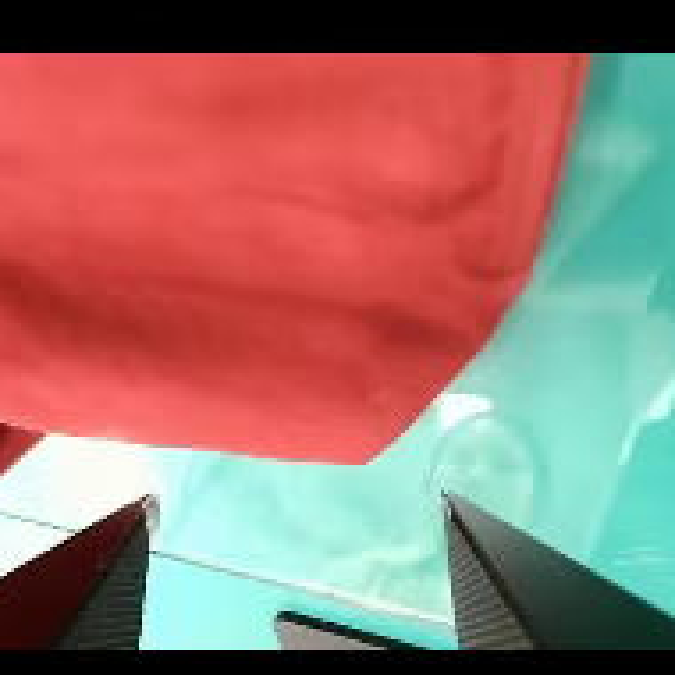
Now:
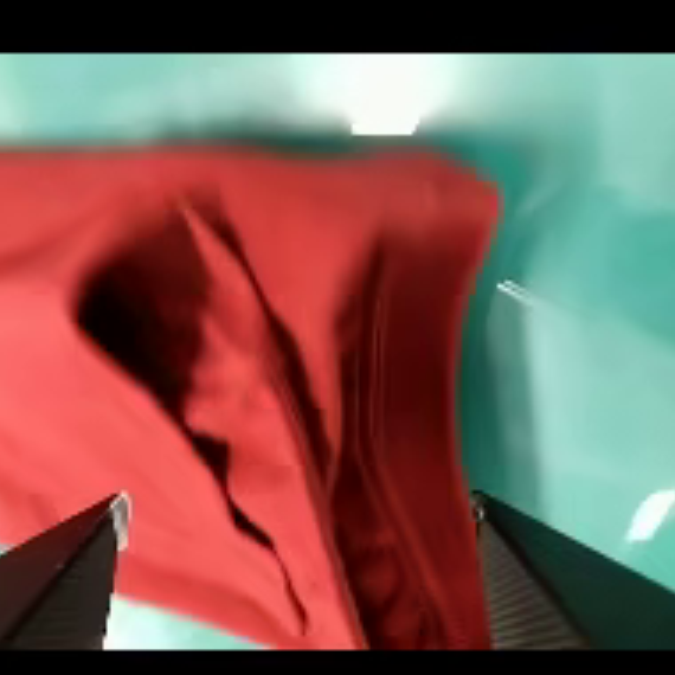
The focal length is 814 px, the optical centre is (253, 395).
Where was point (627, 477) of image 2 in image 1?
out of view
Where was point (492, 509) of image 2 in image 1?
on the gripper
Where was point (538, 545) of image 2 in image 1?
on the gripper
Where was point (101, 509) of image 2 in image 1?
on the gripper
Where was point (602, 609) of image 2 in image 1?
on the gripper
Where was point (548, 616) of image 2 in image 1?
on the gripper
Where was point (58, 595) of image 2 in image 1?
on the gripper
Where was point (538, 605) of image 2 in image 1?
on the gripper
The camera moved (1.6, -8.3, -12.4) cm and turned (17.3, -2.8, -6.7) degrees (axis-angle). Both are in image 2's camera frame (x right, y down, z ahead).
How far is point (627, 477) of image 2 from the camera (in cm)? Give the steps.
In image 1: out of view, so can't triangulate
Depth by eye: about 23.7 cm
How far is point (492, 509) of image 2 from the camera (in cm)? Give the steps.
In image 1: it moves with the camera, so can't triangulate
Depth by eye: about 15.5 cm
